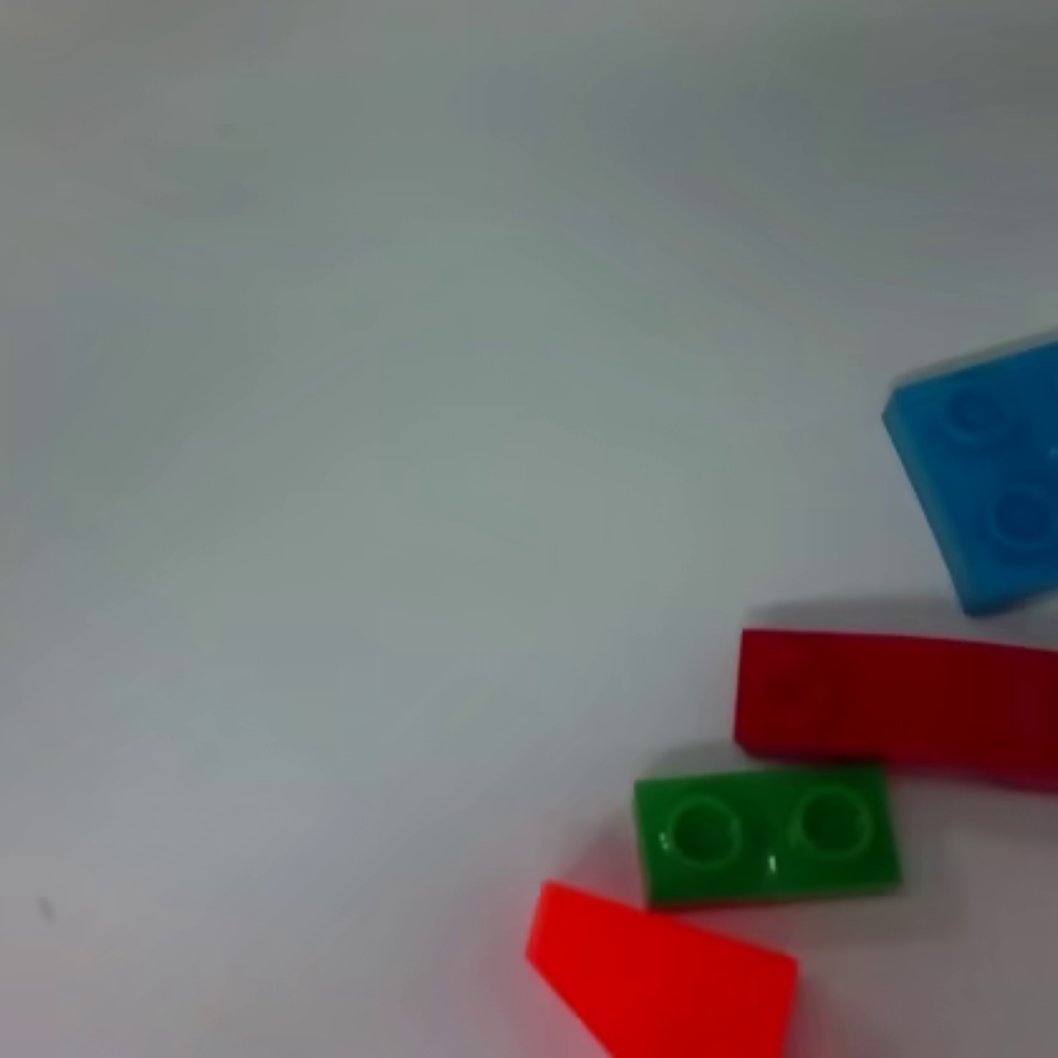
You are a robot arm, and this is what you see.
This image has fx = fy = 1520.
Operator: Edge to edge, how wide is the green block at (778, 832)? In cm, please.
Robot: Somewhere near 1.6 cm.
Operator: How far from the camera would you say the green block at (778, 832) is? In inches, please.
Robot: The depth is 7.8 in.
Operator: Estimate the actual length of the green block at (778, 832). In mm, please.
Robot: Approximately 31 mm.
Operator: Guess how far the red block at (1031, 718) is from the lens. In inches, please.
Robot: 7.7 in.
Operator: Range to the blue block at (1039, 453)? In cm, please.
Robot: Maybe 20.9 cm.
